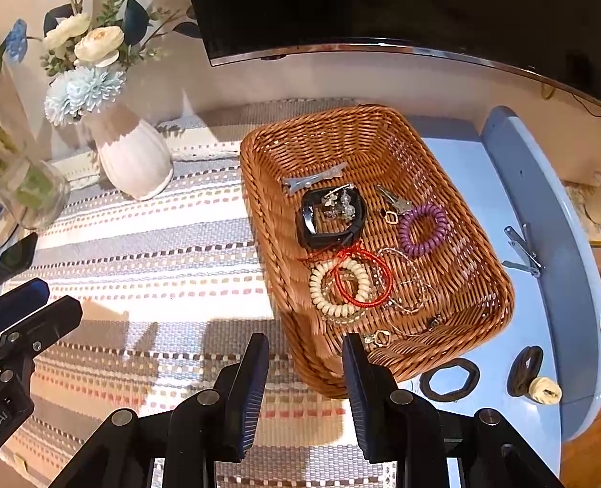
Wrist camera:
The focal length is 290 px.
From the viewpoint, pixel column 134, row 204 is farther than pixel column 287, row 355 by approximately 0.126 m.
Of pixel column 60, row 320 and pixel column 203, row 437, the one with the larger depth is pixel column 60, row 320.
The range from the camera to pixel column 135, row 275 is 0.323 m.
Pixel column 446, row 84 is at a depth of 0.353 m.
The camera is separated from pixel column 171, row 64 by 0.332 m.
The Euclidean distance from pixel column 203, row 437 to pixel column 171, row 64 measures 0.440 m.
